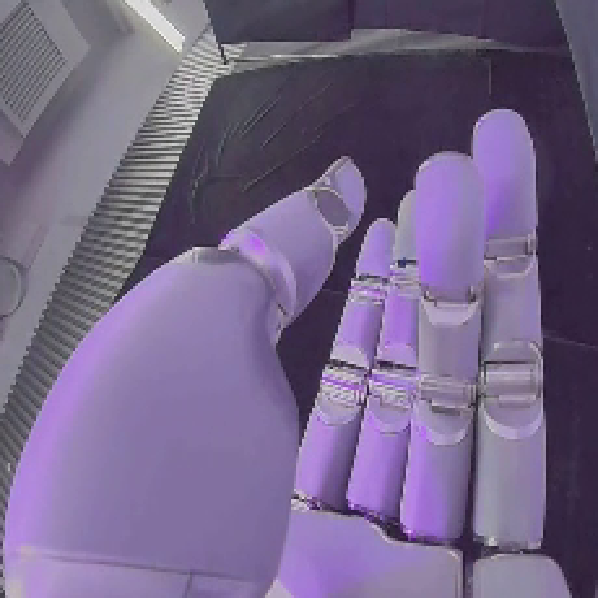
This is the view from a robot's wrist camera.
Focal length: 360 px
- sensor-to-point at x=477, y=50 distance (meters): 0.99
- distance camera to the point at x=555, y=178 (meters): 0.76
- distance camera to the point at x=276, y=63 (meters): 1.24
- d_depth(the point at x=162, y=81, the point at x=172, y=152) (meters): 0.31
